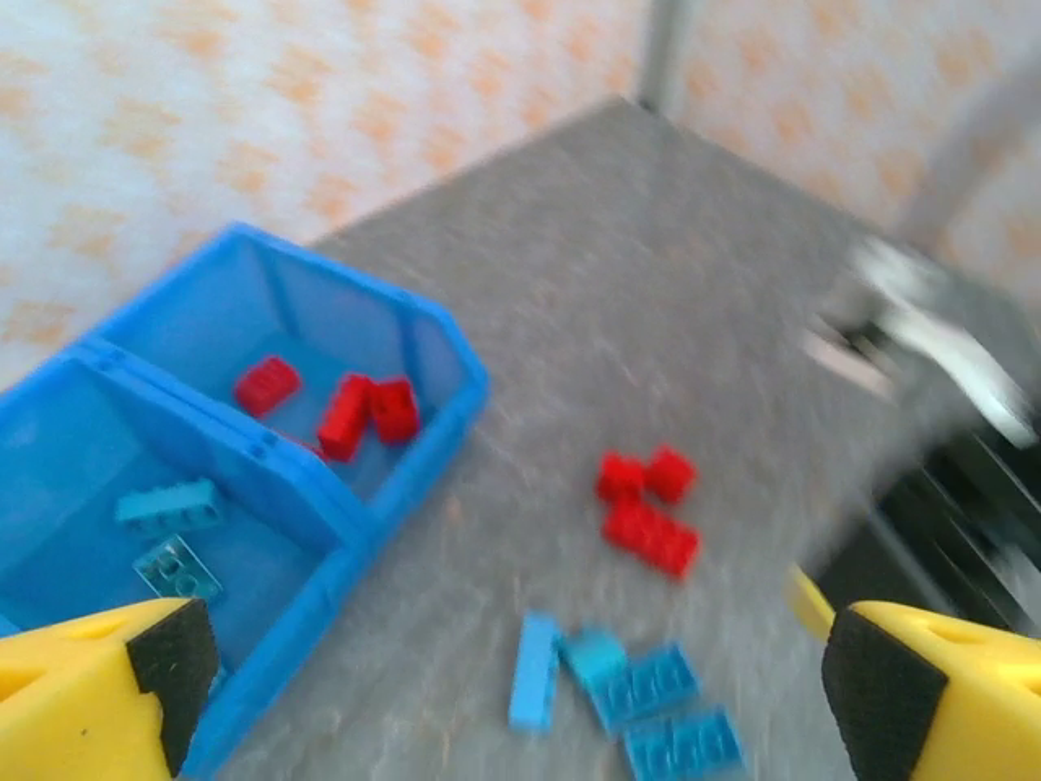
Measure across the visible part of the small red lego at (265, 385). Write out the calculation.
True size ≈ 3.7 cm
Endpoints: (251, 368), (279, 402)
Size in pixels = sqrt((279 - 251)^2 + (402 - 368)^2) = 44 px
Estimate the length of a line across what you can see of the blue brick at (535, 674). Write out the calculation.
True size ≈ 6.5 cm
Endpoints: (528, 729), (544, 614)
Size in pixels = sqrt((544 - 528)^2 + (729 - 614)^2) = 116 px
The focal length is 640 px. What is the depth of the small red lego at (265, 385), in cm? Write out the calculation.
Distance from the camera = focal length * true size / size in pixels = 640 * 3.7 / 44 = 53.8 cm
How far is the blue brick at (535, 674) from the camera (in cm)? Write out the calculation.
Distance from the camera = focal length * true size / size in pixels = 640 * 6.5 / 116 = 35.9 cm
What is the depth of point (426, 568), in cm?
45.0
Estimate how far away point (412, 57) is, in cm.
63.1
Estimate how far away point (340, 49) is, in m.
0.578
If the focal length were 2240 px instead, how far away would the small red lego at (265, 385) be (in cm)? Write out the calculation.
Distance from the camera = focal length * true size / size in pixels = 2240 * 3.7 / 44 = 188.4 cm
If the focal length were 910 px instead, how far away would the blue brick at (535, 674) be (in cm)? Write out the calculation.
Distance from the camera = focal length * true size / size in pixels = 910 * 6.5 / 116 = 51.0 cm
